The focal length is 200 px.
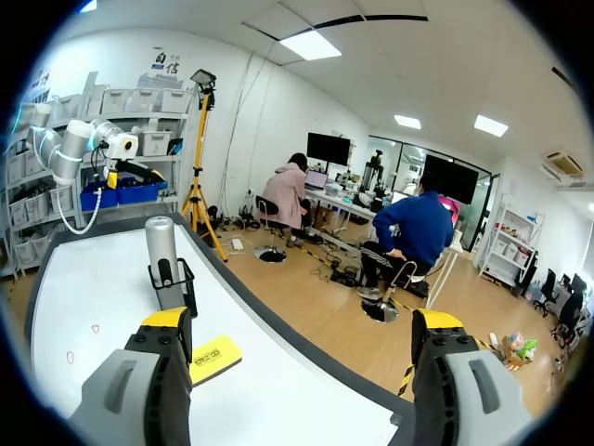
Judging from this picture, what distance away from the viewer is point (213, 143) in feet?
7.615

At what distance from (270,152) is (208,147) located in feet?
3.629

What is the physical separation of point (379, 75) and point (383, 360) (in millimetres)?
3493

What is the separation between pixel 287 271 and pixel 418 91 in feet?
10.917

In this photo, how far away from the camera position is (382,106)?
3.362 metres

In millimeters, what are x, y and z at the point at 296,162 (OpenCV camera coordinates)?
(-58, -692, 1997)

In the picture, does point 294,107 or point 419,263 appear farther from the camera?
point 294,107

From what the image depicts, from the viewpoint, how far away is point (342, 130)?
14.093 ft

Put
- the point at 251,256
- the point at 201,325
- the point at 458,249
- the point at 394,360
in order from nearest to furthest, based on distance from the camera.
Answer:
the point at 201,325 → the point at 394,360 → the point at 458,249 → the point at 251,256

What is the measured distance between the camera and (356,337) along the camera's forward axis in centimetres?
124.4

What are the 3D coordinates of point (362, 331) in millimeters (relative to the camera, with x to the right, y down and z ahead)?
(466, 799, 1309)

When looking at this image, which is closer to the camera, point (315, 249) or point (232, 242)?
point (232, 242)

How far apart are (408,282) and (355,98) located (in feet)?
12.433

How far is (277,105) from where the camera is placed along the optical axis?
2.801m

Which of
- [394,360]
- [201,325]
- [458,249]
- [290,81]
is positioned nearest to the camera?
[201,325]

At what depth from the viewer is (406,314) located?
1.529 metres

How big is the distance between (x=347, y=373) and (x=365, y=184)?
159.61 inches

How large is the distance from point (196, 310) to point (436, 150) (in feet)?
19.861

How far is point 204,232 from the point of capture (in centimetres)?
223.5

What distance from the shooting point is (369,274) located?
1.654 metres

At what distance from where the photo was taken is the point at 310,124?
3.507m

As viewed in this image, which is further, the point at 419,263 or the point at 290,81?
the point at 290,81

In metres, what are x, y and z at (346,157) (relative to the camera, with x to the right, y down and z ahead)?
(0.558, -0.874, 2.297)
